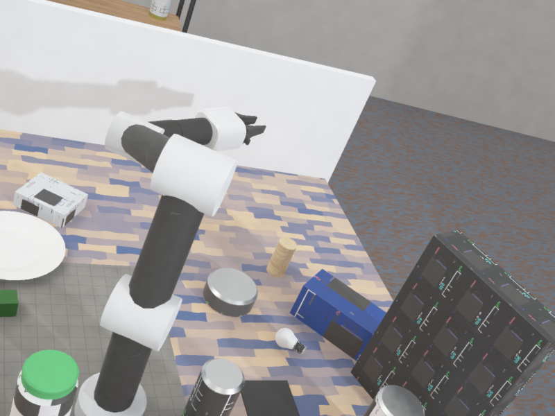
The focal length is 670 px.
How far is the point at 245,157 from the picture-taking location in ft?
4.72

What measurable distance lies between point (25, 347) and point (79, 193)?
0.33m

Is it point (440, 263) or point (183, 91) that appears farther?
point (183, 91)

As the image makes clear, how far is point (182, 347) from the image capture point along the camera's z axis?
0.97m

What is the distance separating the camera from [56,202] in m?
1.08

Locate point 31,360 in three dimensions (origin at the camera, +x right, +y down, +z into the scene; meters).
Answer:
(-0.250, 0.155, 0.677)

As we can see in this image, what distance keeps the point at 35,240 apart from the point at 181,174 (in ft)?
1.58

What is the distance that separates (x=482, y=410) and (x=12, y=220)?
745 mm

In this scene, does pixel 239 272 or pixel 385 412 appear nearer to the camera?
pixel 385 412

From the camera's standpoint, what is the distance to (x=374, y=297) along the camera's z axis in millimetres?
1230

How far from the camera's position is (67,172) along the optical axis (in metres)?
1.21

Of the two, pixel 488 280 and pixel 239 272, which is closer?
pixel 488 280

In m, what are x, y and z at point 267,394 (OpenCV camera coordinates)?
(-0.014, 0.266, 0.947)

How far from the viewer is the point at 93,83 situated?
123.9cm

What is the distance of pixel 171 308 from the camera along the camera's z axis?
717mm

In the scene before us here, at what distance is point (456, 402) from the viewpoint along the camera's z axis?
0.90m

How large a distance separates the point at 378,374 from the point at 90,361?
0.42 metres
